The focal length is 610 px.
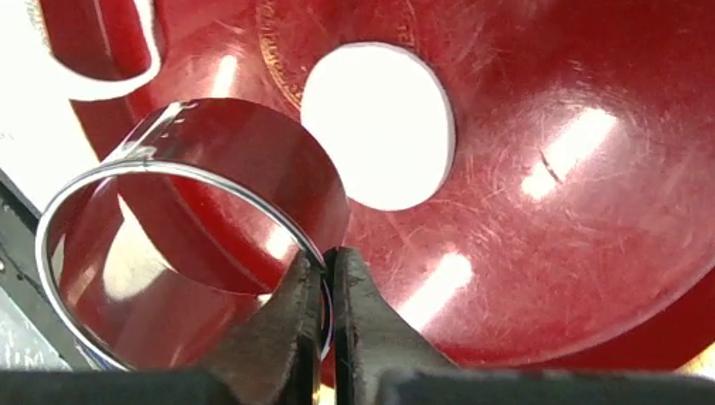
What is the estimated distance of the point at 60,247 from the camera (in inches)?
5.53

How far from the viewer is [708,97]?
161mm

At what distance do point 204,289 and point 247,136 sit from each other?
6.3cm

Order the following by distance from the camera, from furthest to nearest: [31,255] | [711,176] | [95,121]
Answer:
[31,255] → [95,121] → [711,176]

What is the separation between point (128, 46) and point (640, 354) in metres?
0.25

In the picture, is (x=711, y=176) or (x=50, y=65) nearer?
(x=711, y=176)

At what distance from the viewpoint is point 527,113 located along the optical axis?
0.19m

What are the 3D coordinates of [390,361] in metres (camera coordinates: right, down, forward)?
(0.004, 0.021, 0.081)

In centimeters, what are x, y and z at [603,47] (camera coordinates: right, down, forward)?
(6.8, -4.3, 16.9)

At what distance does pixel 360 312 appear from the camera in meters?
0.10

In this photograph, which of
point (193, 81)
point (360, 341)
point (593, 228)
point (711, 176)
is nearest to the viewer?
point (360, 341)

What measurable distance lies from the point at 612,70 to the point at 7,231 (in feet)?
1.54

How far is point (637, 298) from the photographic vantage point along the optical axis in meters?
0.20

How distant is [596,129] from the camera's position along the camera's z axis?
0.18m

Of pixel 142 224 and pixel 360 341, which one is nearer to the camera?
pixel 360 341

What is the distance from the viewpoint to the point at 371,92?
217 mm

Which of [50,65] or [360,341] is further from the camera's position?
[50,65]

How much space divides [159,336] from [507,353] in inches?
5.33

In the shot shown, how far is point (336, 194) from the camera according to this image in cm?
15.0

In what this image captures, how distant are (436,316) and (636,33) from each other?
0.434ft

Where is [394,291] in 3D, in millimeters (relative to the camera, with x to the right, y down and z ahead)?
(15, 36, 256)

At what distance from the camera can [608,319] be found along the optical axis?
0.21 meters

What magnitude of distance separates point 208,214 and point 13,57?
178 millimetres
